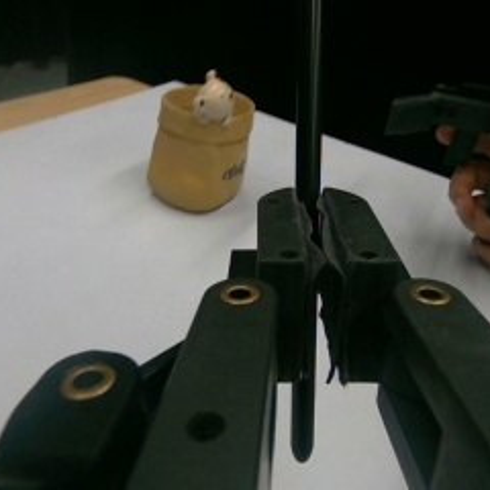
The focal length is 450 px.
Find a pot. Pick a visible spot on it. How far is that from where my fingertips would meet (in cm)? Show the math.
Where the fingertips would meet: pixel (317, 253), depth ≈ 11.2 cm
Pot: pixel (197, 154), depth ≈ 32.9 cm
Ahead = object depth - fingertip depth = 32.9 - 11.2 = 21.7 cm
Right of the fingertips ≈ -7.0 cm
Down from the fingertips ≈ -7.0 cm
Straight-line distance = √(ahead² + right² + down²) = √(21.7² + (-7.0)² + (-7.0)²) = 23.9 cm
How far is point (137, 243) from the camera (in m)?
0.313
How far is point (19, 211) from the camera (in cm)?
31.8
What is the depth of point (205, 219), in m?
0.354
